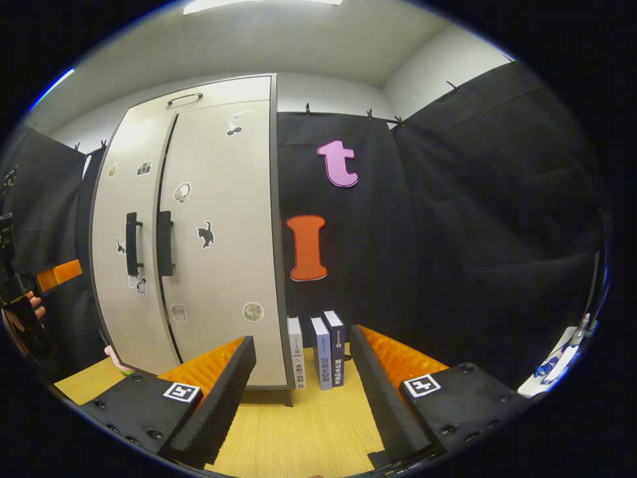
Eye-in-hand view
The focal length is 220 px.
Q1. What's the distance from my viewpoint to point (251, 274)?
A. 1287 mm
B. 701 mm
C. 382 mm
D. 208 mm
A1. C

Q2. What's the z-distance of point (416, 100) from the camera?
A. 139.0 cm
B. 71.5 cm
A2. A

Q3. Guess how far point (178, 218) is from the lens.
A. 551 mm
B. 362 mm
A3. B

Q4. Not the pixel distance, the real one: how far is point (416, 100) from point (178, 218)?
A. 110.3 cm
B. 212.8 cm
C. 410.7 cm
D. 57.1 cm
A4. B

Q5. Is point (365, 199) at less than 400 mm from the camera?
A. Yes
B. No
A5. B

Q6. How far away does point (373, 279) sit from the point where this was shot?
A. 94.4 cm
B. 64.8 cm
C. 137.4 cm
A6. A

